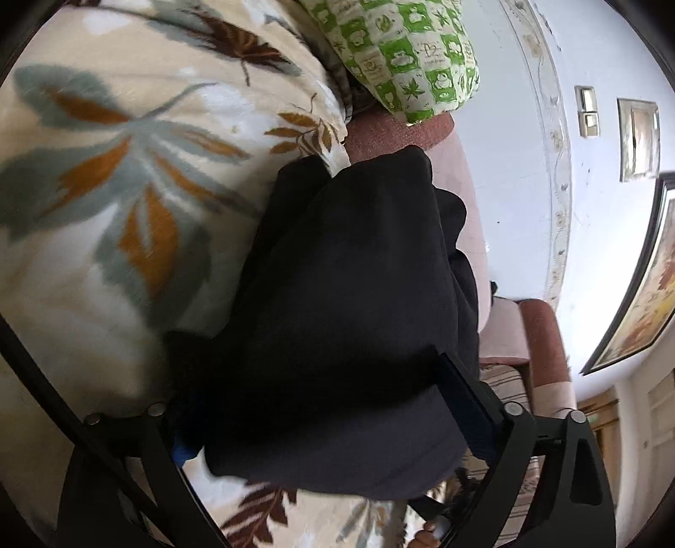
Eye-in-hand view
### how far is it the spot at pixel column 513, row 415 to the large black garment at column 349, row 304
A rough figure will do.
Approximately 7 cm.

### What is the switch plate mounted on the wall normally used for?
Operating lights or other electrical devices.

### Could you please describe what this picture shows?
A gripper is positioned at a piece of dark fabric lying on a leaf-patterned cover, with a green and white patterned item, upholstered seating and a wall with framed items beyond it.

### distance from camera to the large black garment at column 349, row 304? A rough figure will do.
Approximately 10 cm.

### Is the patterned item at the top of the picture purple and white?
No, it is green and white.

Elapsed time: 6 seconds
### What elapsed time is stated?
6 seconds.

